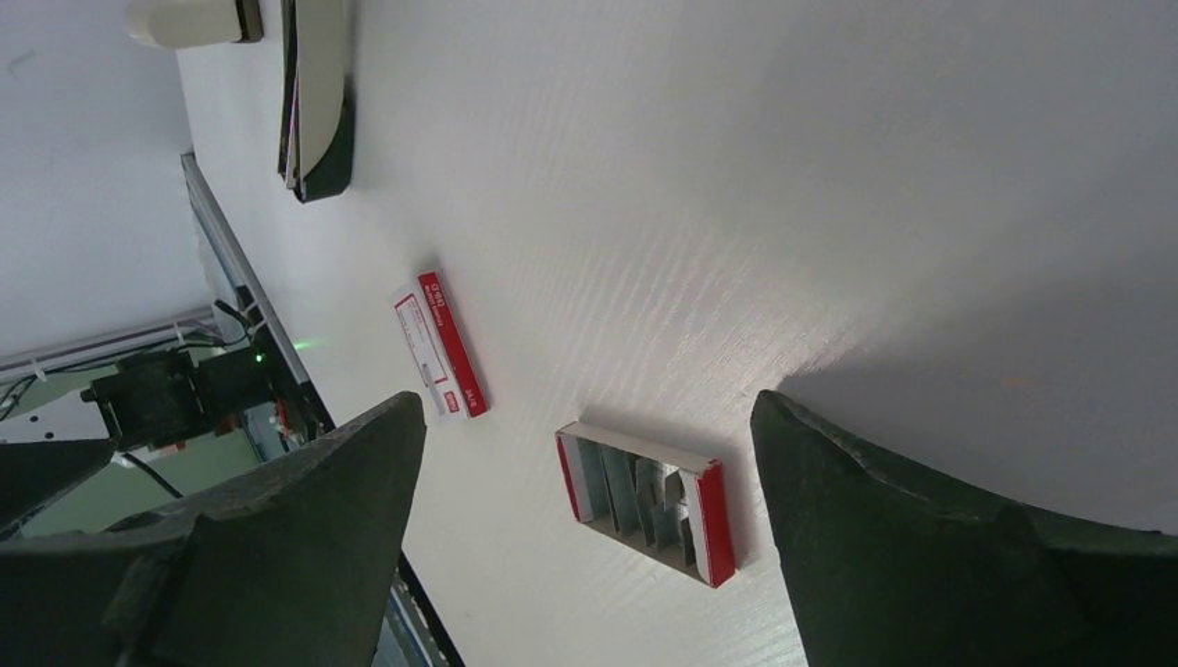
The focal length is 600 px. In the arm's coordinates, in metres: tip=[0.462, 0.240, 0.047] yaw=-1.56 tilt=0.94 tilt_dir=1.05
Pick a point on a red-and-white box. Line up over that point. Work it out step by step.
Red-and-white box: at (418, 299)
Spot straight below the gripper: (677, 360)
Offset right in the image ≈ -0.145 m
Offset up in the image ≈ -0.025 m, after correcting for the viewing angle (in raw pixels, the point is above the landing spot)
Image right, in the arm's axes = (cos(yaw), sin(yaw)) = (cos(-1.56), sin(-1.56)) = (0.011, -1.000)
Image up, in the arm's axes = (-sin(yaw), cos(yaw)) = (1.000, 0.011)
Move = offset right × image right + offset up × image up = -0.145 × (0.011, -1.000) + (-0.025) × (1.000, 0.011) = (-0.027, 0.145) m
Goal = tip + move = (0.462, 0.240) + (-0.027, 0.145) = (0.435, 0.385) m
Length of the move = √((-0.027)² + 0.145²) = 0.147 m
Lined up before the move (within 0.02 m)? 0.147 ≥ 0.02, so no
